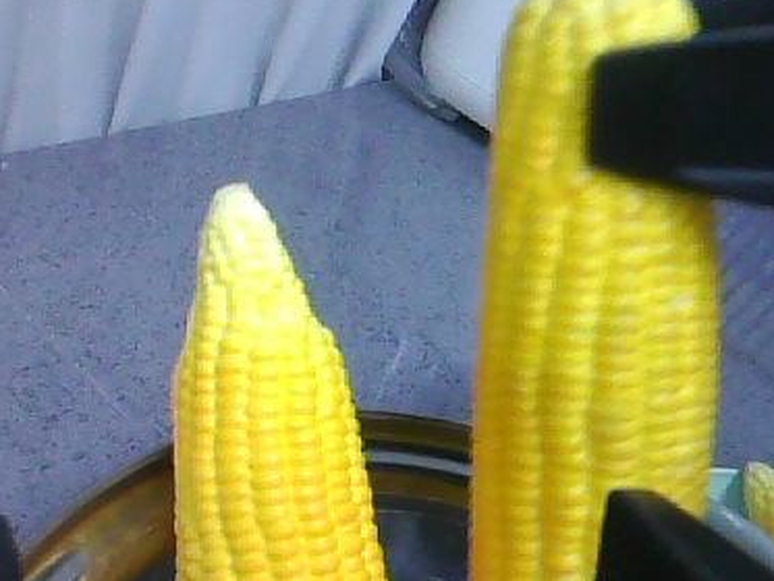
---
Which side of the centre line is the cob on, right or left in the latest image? Right
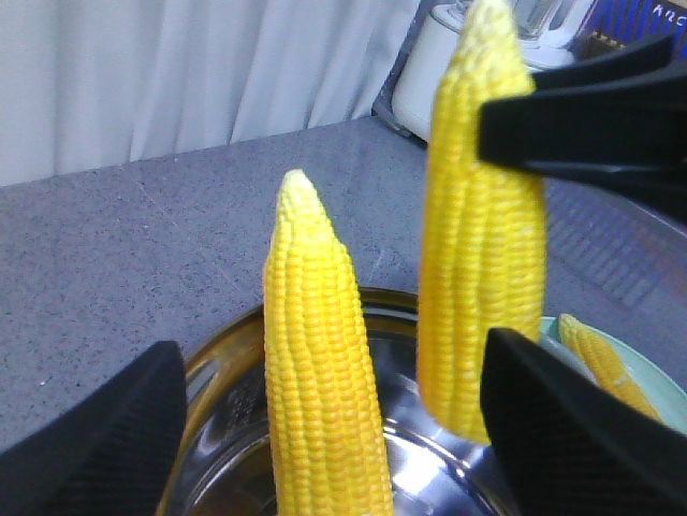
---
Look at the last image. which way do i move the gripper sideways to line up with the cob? Right
